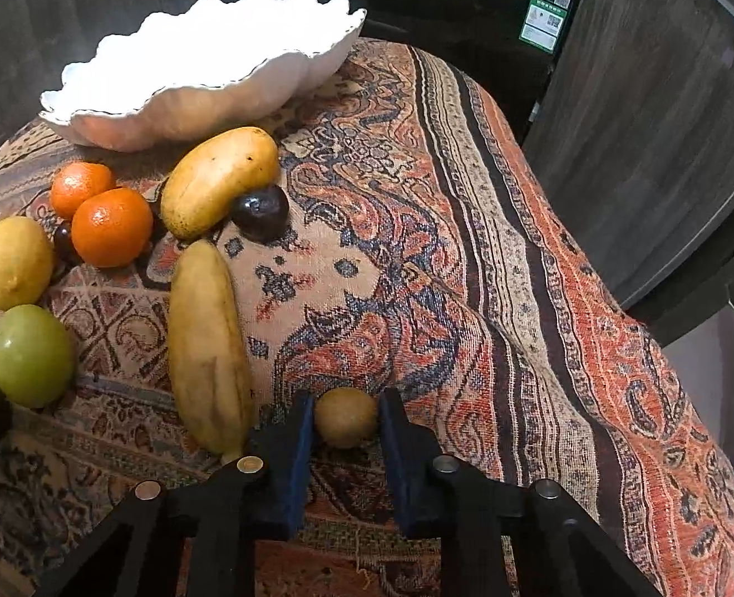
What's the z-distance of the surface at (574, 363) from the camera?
146 mm

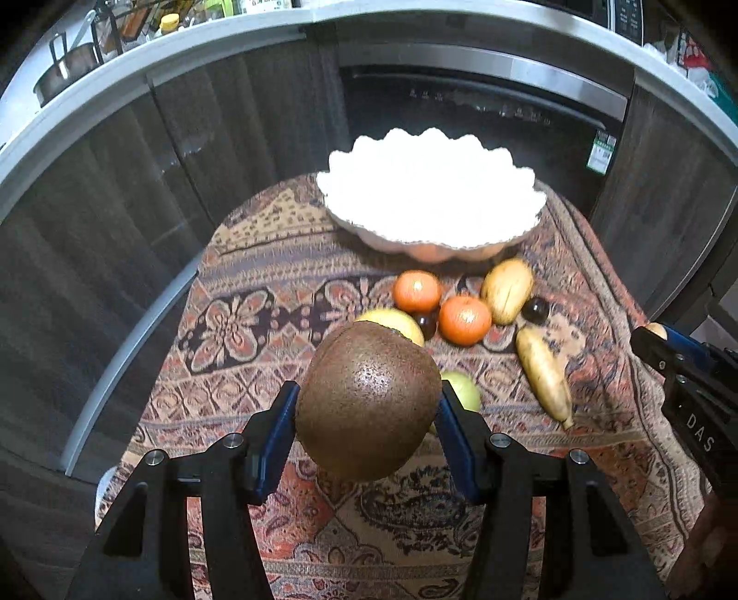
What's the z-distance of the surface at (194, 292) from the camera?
323 mm

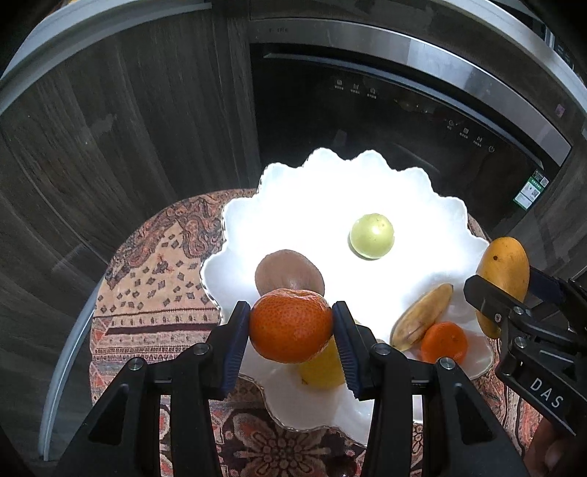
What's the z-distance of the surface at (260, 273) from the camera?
186 mm

